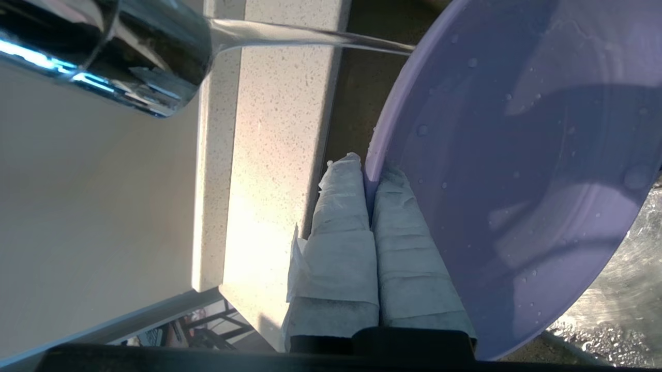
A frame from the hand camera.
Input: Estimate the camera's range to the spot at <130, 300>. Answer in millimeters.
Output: approx. 463 mm
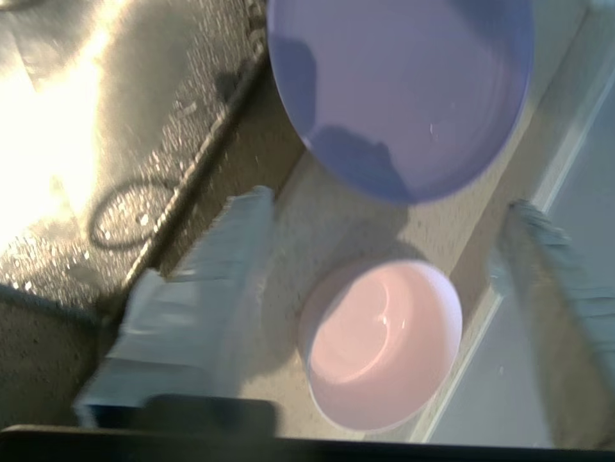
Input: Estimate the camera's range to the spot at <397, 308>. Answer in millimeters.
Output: approx. 317 mm
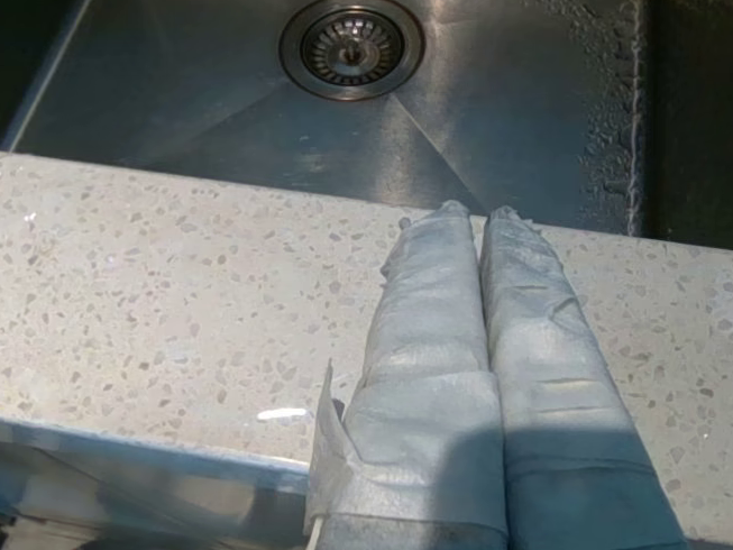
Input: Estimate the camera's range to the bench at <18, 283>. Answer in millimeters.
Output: approx. 252 mm
